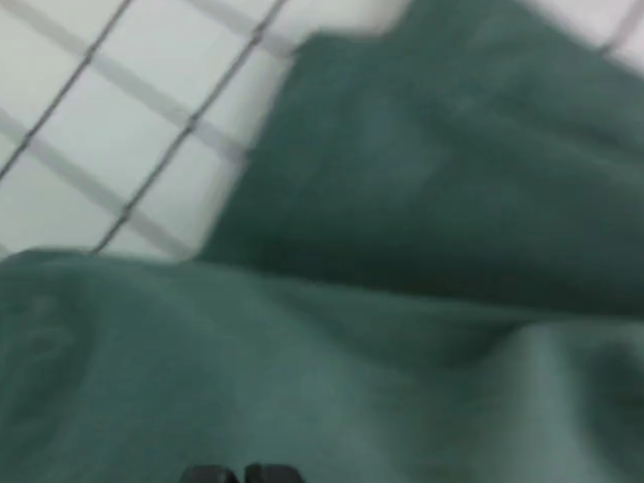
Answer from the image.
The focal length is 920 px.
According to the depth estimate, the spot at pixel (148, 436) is 27.3 centimeters from the camera.
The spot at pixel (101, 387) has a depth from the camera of 28.1 centimeters.
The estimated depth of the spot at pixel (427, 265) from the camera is 30.4 centimeters.
